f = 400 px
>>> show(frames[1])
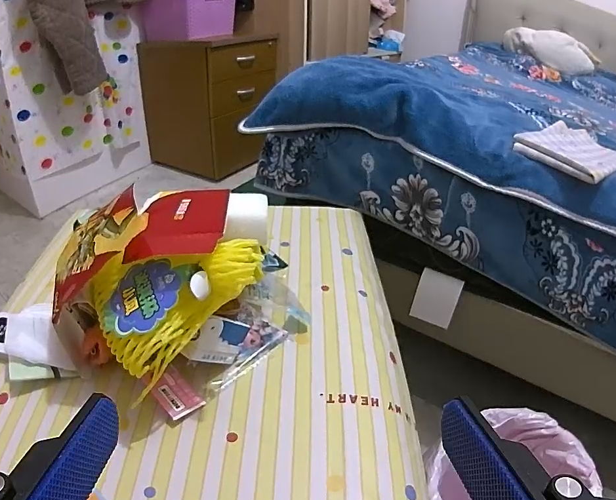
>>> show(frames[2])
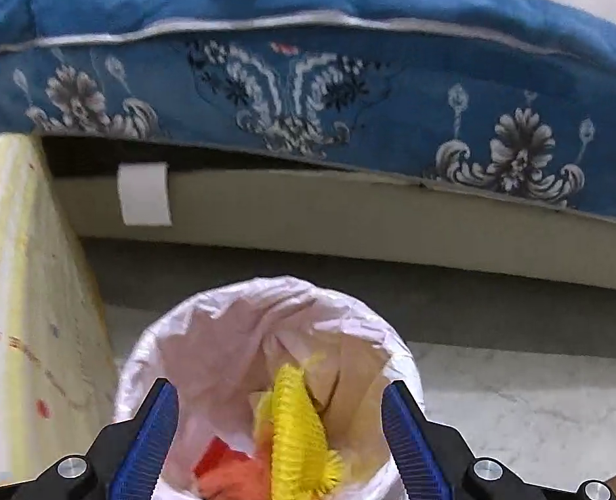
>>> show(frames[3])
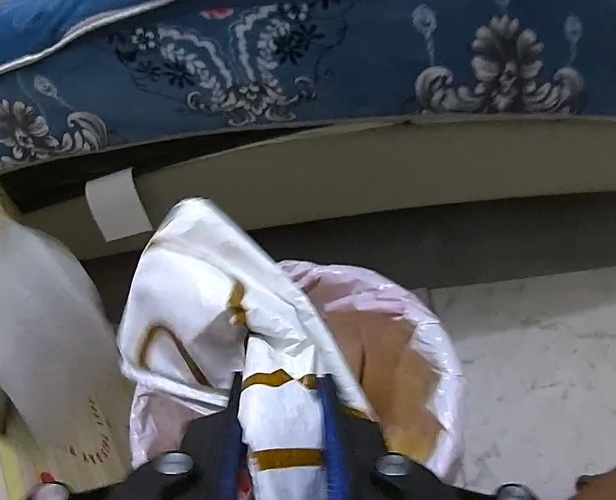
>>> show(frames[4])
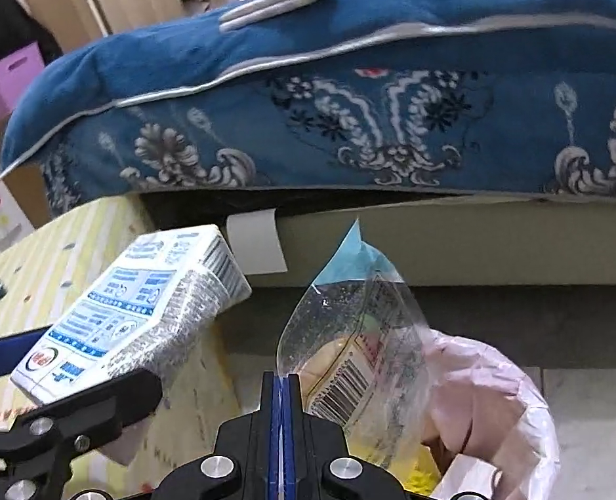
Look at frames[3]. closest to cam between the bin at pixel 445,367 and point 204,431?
point 204,431
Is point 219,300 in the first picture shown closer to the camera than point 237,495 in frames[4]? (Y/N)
N
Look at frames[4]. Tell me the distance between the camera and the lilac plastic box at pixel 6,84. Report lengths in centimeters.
113.6 cm
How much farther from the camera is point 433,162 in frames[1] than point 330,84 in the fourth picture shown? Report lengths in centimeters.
17.4 cm
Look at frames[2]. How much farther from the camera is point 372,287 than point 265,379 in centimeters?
31.6 cm
